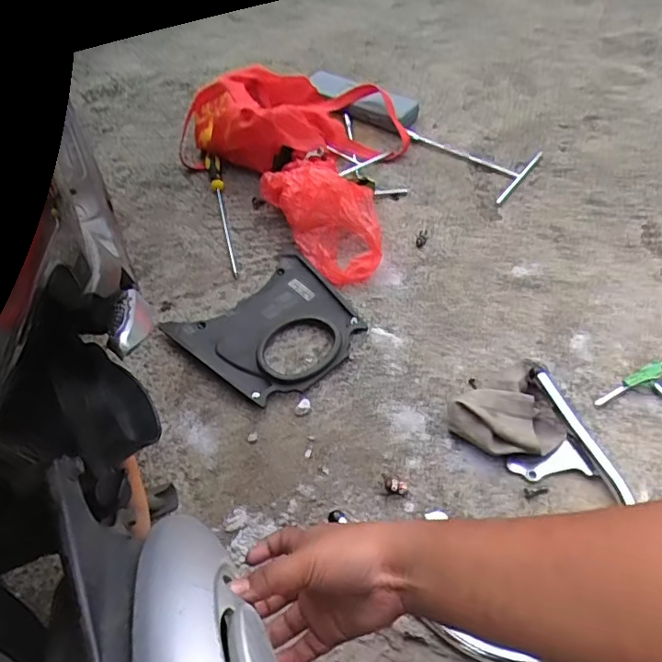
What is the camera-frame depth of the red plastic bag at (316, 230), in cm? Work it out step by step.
Edges: (290, 164), (369, 278)
Real size across the view ≈ 24.9 cm
Size in the image = √((369 - 290)² + (278 - 164)²) = 139 px
Focal length ≈ 570 px
Depth = focal length × real size / size in the image = 570 × 24.9 / 139 = 102.1 cm
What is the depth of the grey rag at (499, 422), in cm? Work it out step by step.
Edges: (448, 429), (565, 429)
Real size across the view ≈ 15.7 cm
Size in the image = 565 - 448 = 117 px
Depth = focal length × real size / size in the image = 570 × 15.7 / 117 = 76.5 cm
